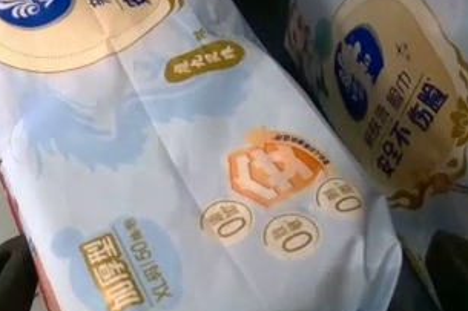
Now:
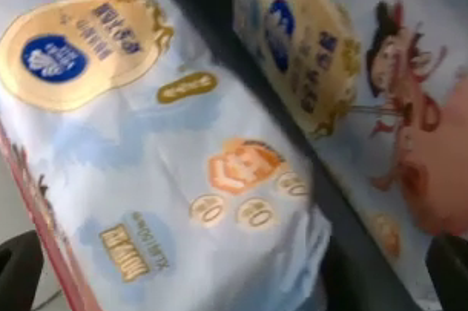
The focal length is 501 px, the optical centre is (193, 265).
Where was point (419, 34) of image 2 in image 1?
out of view
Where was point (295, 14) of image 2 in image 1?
[386, 53]
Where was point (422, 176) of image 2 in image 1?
out of view
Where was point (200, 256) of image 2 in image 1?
moved
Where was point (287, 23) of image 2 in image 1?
[372, 61]
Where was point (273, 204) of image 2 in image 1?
moved
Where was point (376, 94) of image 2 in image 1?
out of view
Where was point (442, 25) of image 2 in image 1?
out of view
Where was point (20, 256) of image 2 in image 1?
on the gripper
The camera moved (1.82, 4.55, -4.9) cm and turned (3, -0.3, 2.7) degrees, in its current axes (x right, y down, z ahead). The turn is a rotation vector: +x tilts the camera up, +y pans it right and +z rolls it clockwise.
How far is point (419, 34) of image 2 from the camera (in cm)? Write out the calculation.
Match in image 1: out of view, so can't triangulate
Estimated depth ~ 16.5 cm
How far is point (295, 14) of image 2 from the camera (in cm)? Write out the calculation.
Match in image 1: (386, 53)
Lens distortion: small
Corrected for the turn = (386, 53) rotated by (-3, 0.3, -2.7) degrees = (376, 74)
Disparity in x = 376 - 295 = 81 px
Pixels from centre = 376 - 193 = 183 px
Depth = (focal length * move right - pixels from centre * move ahead) / disparity = (501 * 1.82 - 183 * (-4.9)) / 81 = (911.82 - (-896.7)) / 81 = 1808.52 / 81 = 22.3 cm
